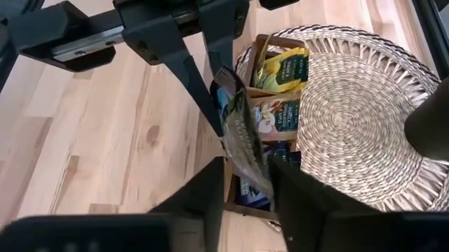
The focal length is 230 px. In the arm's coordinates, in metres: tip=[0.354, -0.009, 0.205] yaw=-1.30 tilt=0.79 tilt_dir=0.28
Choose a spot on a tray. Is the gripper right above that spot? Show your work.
Tray: pixel (254, 59)
Where the gripper would land: (239, 202)
Gap right in the picture ≈ 0.023 m
Gap up in the picture ≈ 0.196 m
Picture right, in the arm's axes = (cos(yaw), sin(yaw)) = (cos(-1.30), sin(-1.30)) = (0.267, -0.964)
Picture up, in the arm's axes = (-sin(yaw), cos(yaw)) = (0.964, 0.267)
Move = gap right × picture right + gap up × picture up = 0.023 × (0.267, -0.964) + 0.196 × (0.964, 0.267) = (0.195, 0.030) m
Target = tip + move = (0.354, -0.009) + (0.195, 0.030) = (0.549, 0.021) m
Distance to move = √(0.195² + 0.030²) = 0.197 m
Lined up (within 0.02 m)? 0.197 ≥ 0.02, so no
